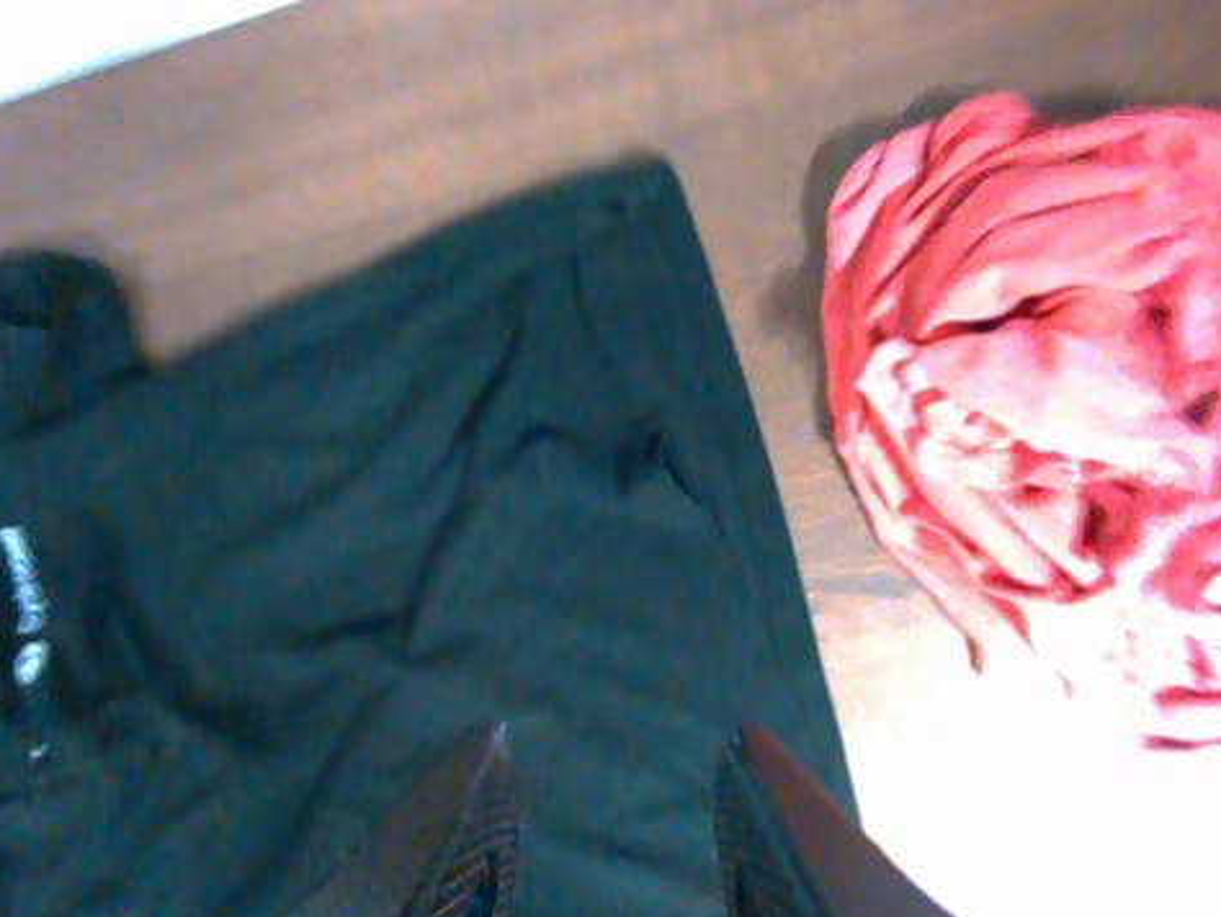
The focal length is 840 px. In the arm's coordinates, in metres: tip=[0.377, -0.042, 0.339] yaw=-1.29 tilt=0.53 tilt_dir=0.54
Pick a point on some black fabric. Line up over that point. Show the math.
Black fabric: at (397, 526)
Going straight down, the gripper lands at: (712, 585)
Offset right in the picture ≈ -0.175 m
Offset up in the picture ≈ 0.030 m
Picture right, in the arm's axes = (cos(yaw), sin(yaw)) = (cos(-1.29), sin(-1.29)) = (0.277, -0.961)
Picture up, in the arm's axes = (-sin(yaw), cos(yaw)) = (0.961, 0.277)
Move = offset right × picture right + offset up × picture up = -0.175 × (0.277, -0.961) + 0.030 × (0.961, 0.277) = (-0.020, 0.176) m
New position = tip + move = (0.377, -0.042) + (-0.020, 0.176) = (0.357, 0.134) m
Length of the move = √((-0.020)² + 0.176²) = 0.177 m
Lined up before the move (within 0.02 m)? 0.177 ≥ 0.02, so no
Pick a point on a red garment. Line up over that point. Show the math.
Red garment: at (1137, 284)
Going straight down, the gripper lands at: (712, 585)
Offset right in the picture ≈ 0.189 m
Offset up in the picture ≈ 0.138 m
Picture right, in the arm's axes = (cos(yaw), sin(yaw)) = (cos(-1.29), sin(-1.29)) = (0.277, -0.961)
Picture up, in the arm's axes = (-sin(yaw), cos(yaw)) = (0.961, 0.277)
Move = offset right × picture right + offset up × picture up = 0.189 × (0.277, -0.961) + 0.138 × (0.961, 0.277) = (0.185, -0.143) m
New position = tip + move = (0.377, -0.042) + (0.185, -0.143) = (0.562, -0.185) m
Length of the move = √(0.185² + (-0.143)²) = 0.234 m
Lined up before the move (within 0.02 m)? 0.234 ≥ 0.02, so no
